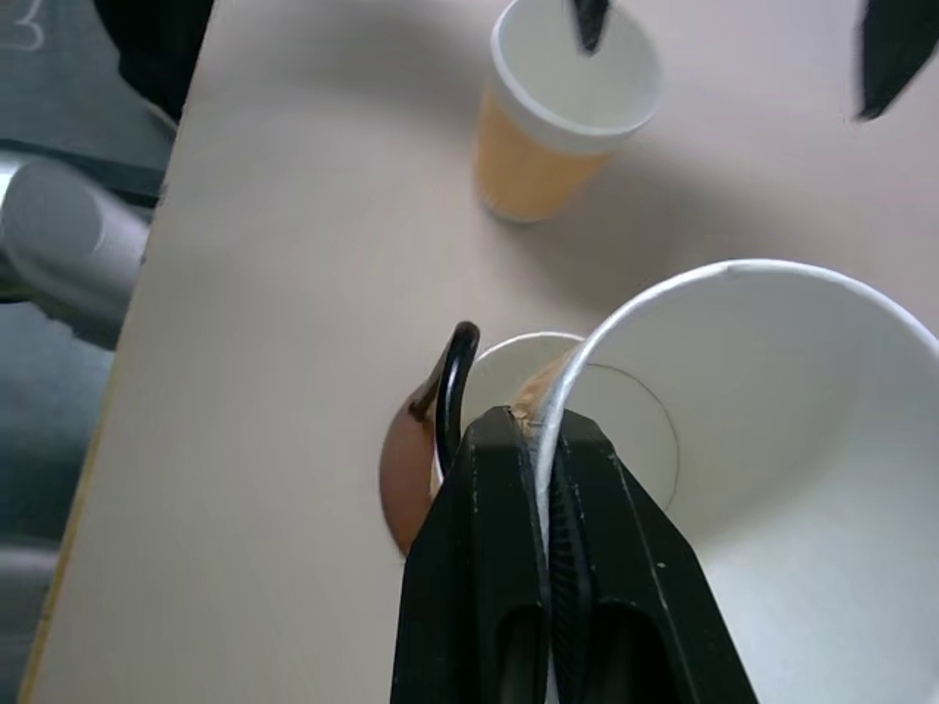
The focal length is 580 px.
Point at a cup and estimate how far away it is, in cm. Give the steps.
Location: (575, 131)
Opposite edges: (482, 106), (645, 121)
Size in the image = sqrt((645 - 482)^2 + (121 - 106)^2) = 164 px
Physical size: about 6.7 cm
Distance = focal length * physical size / size in the image = 580 * 6.7 / 164 = 23.7 cm
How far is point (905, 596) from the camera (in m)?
0.092
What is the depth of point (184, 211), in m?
0.271
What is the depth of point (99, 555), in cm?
22.6
